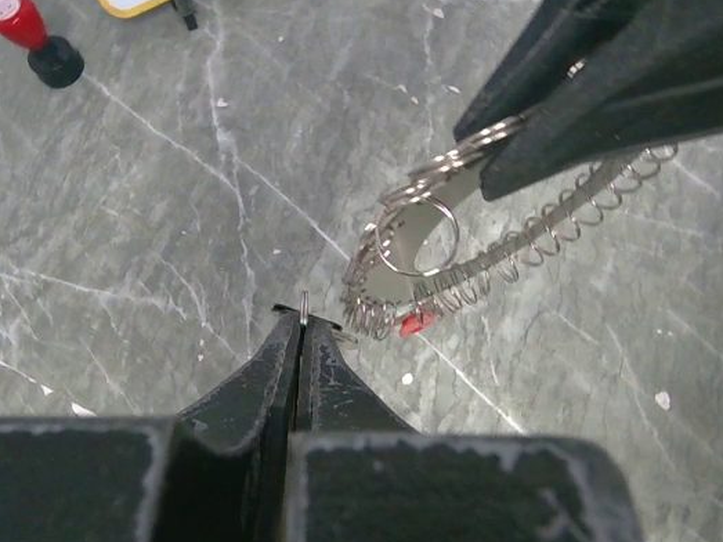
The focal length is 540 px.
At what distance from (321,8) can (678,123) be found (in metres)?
0.388

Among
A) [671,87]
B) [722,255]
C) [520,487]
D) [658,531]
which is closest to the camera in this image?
[520,487]

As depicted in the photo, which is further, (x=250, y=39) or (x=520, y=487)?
(x=250, y=39)

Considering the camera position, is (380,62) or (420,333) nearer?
(420,333)

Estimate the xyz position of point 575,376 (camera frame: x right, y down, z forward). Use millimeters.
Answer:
(138, 68, 358)

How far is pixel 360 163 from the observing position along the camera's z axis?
41.3cm

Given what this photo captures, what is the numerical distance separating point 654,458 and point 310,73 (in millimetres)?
368

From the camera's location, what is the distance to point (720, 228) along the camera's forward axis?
0.380 m

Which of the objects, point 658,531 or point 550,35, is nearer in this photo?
point 550,35

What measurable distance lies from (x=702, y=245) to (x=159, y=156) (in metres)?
0.405

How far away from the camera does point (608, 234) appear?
0.384m

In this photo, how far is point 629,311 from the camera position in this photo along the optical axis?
36.8cm

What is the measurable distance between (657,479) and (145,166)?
0.421 meters

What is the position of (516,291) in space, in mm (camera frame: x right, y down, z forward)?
(105, 14, 377)

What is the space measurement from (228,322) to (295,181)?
0.387 ft

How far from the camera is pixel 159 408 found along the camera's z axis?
1.211 ft

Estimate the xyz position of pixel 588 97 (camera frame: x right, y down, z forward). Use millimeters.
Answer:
(50, -38, 121)

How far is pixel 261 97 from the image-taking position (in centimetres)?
43.8

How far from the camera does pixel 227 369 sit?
374 millimetres

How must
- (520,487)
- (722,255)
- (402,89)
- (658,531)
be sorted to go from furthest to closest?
(402,89) > (722,255) > (658,531) > (520,487)

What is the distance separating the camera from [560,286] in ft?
1.233

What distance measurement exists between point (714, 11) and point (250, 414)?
0.107 m

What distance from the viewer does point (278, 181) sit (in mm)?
414
